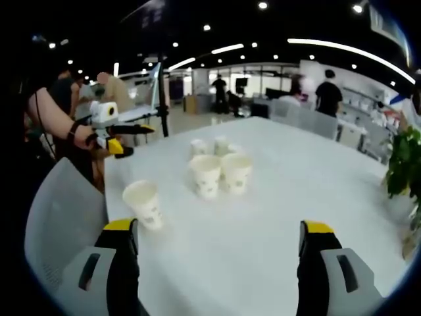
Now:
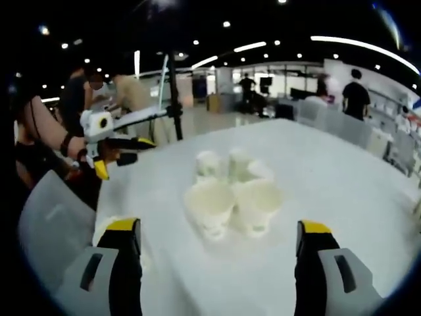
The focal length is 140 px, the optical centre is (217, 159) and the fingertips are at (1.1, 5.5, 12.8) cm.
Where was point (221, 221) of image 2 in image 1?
[214, 179]
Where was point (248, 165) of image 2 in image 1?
[229, 146]
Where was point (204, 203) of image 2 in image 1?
[202, 167]
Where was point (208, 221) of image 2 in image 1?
[206, 178]
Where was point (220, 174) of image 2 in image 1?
[208, 154]
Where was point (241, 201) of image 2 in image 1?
[226, 169]
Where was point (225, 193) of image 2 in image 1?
[215, 161]
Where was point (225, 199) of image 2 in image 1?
[216, 164]
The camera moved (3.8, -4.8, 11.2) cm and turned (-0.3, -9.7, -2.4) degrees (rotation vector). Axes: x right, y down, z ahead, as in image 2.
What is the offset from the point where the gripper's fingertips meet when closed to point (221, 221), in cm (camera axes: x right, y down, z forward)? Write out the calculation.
In image 1: (214, 179)
Lens distortion: too large to triangulate
Depth by eye ≈ 18.5 cm
Right of the camera ≈ 0.6 cm
Down from the camera ≈ 8.8 cm
From the fingertips = (right, down, depth) - fingertips = (0.6, 8.8, 18.5) - (1.1, 5.5, 12.8) = (-0.5, 3.3, 5.7) cm
Is that point where the fingertips would close? no
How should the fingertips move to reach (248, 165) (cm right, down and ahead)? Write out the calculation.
In image 1: (229, 146)
Lens distortion: small
Without the rotation = (229, 146) rotated by (0.3, 9.7, 2.4) degrees = (254, 146)
Disparity in y = 146 - 165 = -19 px
Pixels from centre = 146 - 159 = -13 px
Depth = (focal length × move down - pixels from centre × move ahead) / disparity = (140 × (-4.8) - (-13) × 11.2) / (-19) = (-672 - (-145.6)) / (-19) = -526.4 / (-19) = 27.7 cm
Right of the camera ≈ 6.3 cm
Down from the camera ≈ 1.1 cm
From the fingertips = (right, down, depth) - fingertips = (6.3, 1.1, 27.7) - (1.1, 5.5, 12.8) = (5.2, -4.4, 14.9) cm
Is that point where the fingertips would close? no
